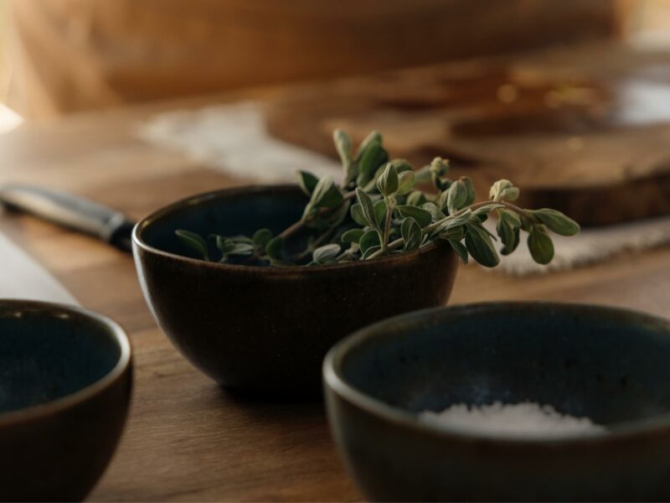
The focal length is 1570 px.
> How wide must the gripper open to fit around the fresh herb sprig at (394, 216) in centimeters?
4.3 centimeters.
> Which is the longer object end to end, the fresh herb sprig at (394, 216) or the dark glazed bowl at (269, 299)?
The fresh herb sprig.
